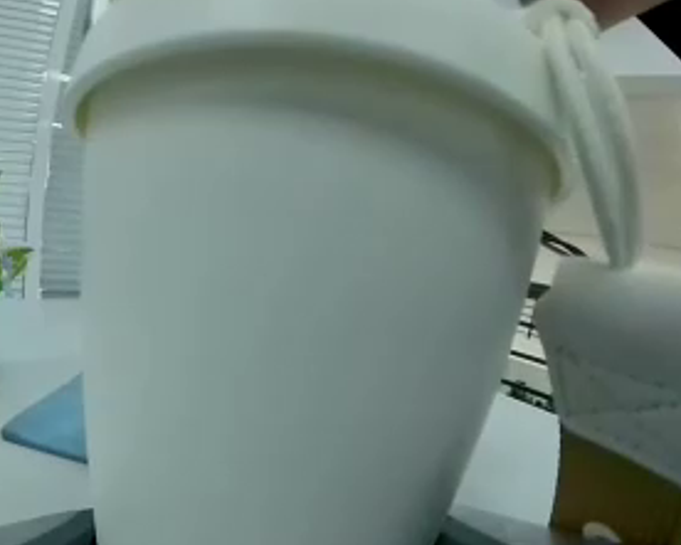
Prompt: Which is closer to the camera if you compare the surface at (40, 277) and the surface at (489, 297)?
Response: the surface at (489, 297)

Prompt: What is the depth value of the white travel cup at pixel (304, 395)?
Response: 5.7 cm

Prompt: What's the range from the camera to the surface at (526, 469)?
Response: 31.6 cm

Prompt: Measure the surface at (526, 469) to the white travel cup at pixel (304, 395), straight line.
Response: 35.7 cm

